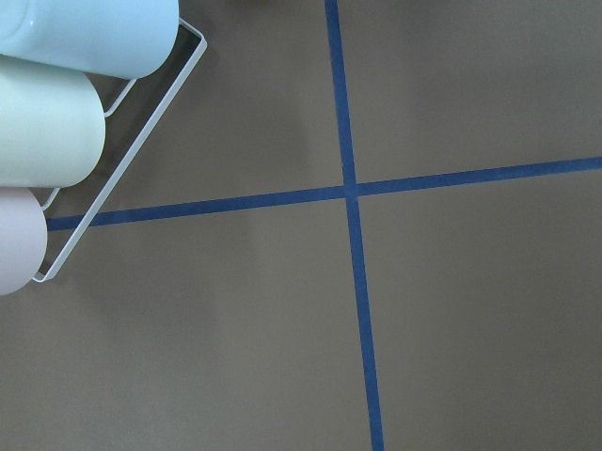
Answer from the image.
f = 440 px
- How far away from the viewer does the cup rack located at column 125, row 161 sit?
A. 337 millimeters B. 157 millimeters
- A
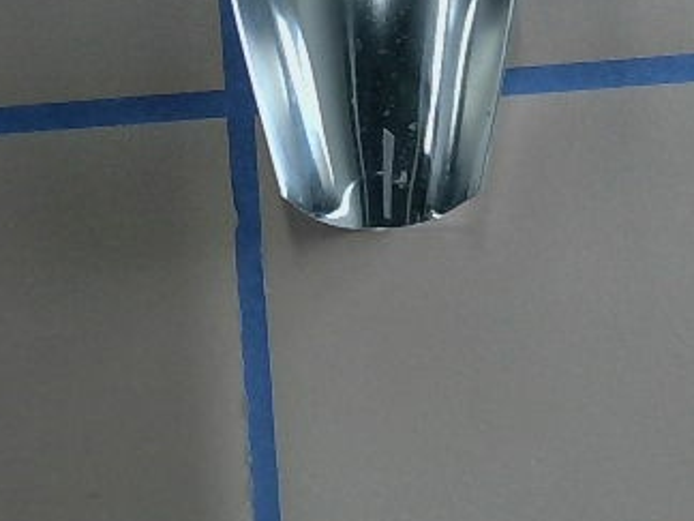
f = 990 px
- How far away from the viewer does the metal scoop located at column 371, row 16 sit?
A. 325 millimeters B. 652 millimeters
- A
